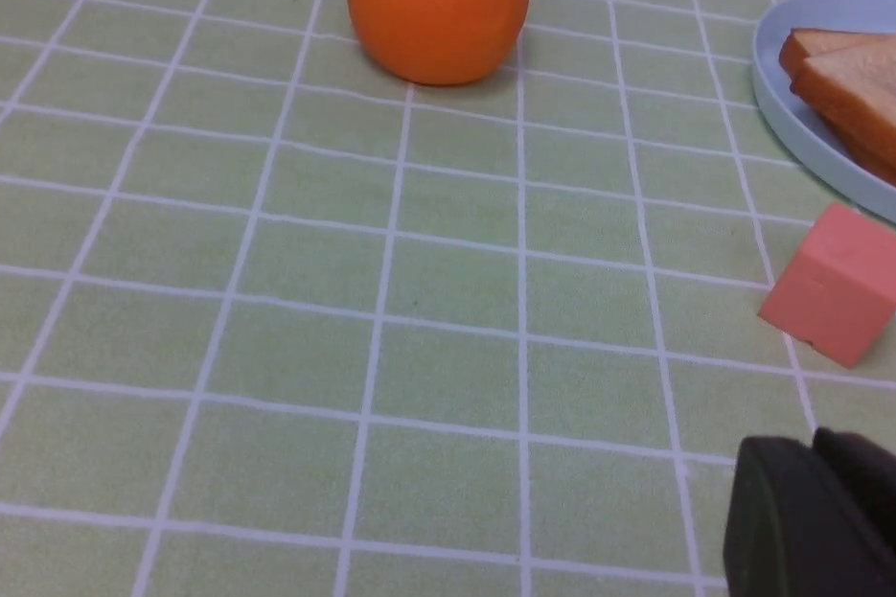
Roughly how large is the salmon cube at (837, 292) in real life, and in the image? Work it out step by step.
Real size ≈ 4.8 cm
Edges: (808, 344), (878, 223)
Size in the image = √((878 - 808)² + (344 - 223)²) = 140 px
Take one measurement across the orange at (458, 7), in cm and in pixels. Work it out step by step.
Real size ≈ 7.3 cm
Edges: (348, 7), (528, 7)
Size in the image = 528 - 348 = 180 px
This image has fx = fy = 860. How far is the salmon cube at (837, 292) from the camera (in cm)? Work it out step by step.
Depth = focal length · real size / size in the image = 860 · 4.8 / 140 = 29.5 cm
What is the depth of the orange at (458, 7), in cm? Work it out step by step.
Depth = focal length · real size / size in the image = 860 · 7.3 / 180 = 34.9 cm
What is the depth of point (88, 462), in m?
0.228
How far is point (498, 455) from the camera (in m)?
0.251
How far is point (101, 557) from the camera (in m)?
0.212
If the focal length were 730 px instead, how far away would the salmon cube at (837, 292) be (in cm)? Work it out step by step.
Depth = focal length · real size / size in the image = 730 · 4.8 / 140 = 25.0 cm
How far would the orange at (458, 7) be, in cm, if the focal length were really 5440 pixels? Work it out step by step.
Depth = focal length · real size / size in the image = 5440 · 7.3 / 180 = 220.6 cm
